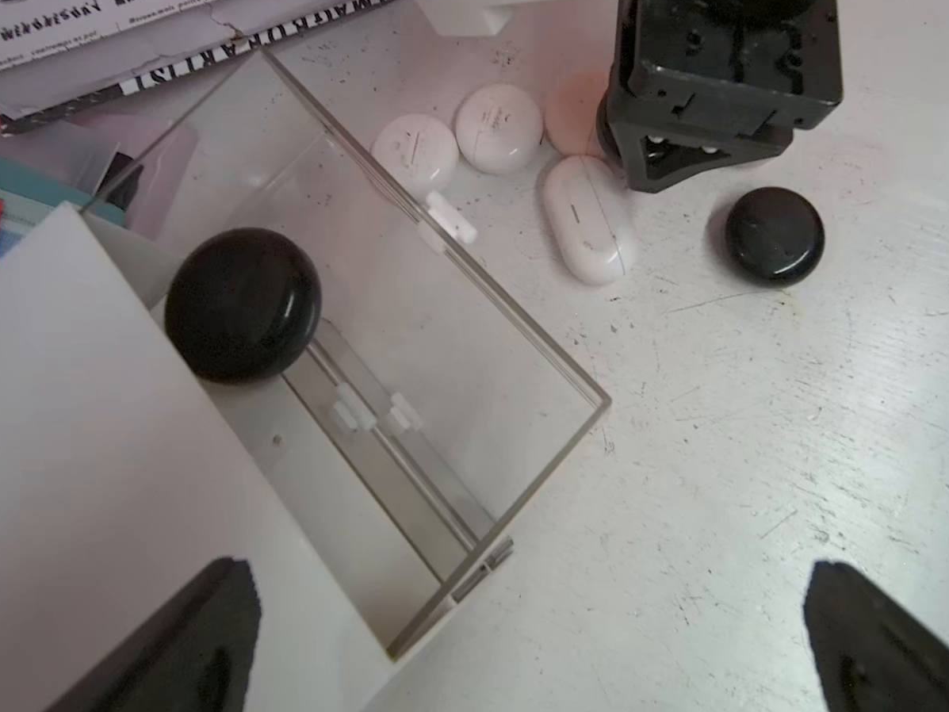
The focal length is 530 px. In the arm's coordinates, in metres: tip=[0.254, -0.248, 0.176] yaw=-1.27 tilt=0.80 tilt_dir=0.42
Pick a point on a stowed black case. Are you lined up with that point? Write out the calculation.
Stowed black case: pixel (243, 306)
Going straight down, the gripper lands at: (595, 522)
Offset right in the image ~ -0.105 m
Offset up in the image ~ 0.067 m
Image right, in the arm's axes = (cos(yaw), sin(yaw)) = (cos(-1.27), sin(-1.27)) = (0.296, -0.955)
Image up, in the arm's axes = (-sin(yaw), cos(yaw)) = (0.955, 0.296)
Move = offset right * image right + offset up * image up = -0.105 * (0.296, -0.955) + 0.067 * (0.955, 0.296) = (0.033, 0.120) m
Target = tip + move = (0.254, -0.248) + (0.033, 0.120) = (0.287, -0.128) m
Length of the move = sqrt(0.033**2 + 0.120**2) = 0.124 m
Lined up (within 0.02 m)? 0.124 >= 0.02, so no
